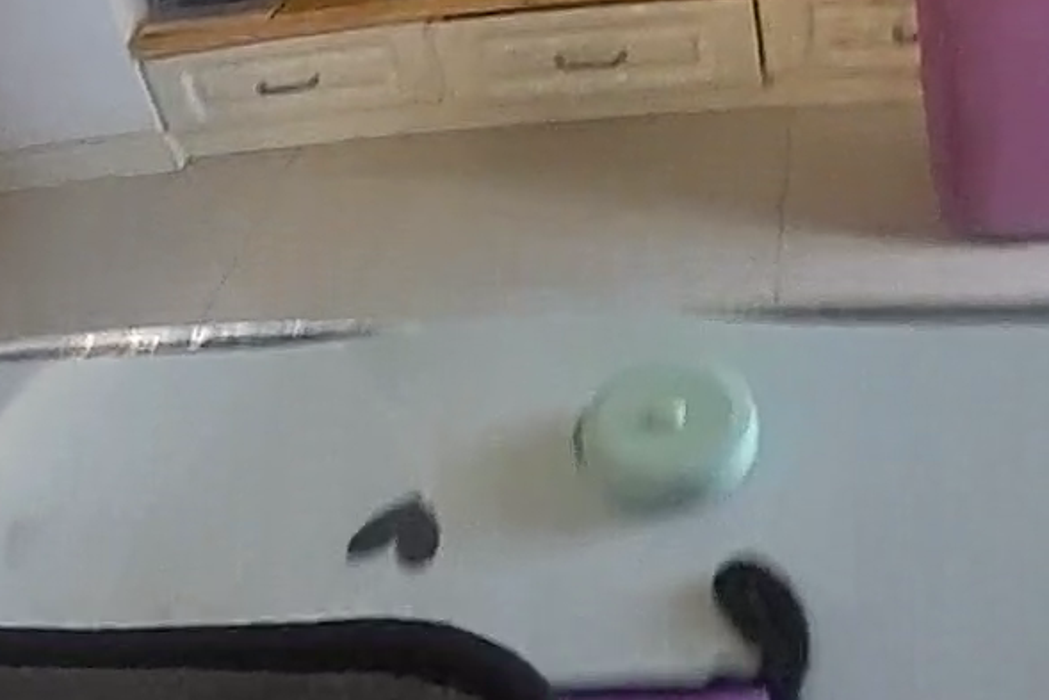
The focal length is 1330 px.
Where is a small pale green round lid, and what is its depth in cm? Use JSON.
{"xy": [677, 430], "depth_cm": 37.5}
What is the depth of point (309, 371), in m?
0.447
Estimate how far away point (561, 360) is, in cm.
42.4
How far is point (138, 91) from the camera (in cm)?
205.5
